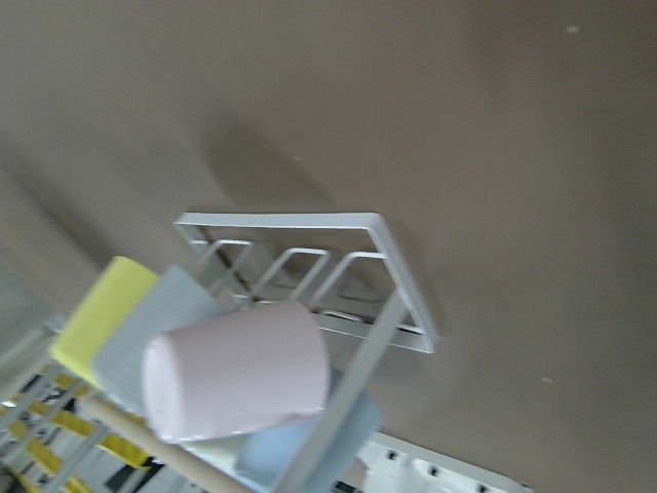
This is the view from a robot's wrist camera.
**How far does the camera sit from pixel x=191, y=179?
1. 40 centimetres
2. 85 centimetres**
1

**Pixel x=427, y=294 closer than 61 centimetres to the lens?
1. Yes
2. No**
1

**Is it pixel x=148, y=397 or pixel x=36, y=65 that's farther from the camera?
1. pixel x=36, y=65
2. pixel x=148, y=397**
1

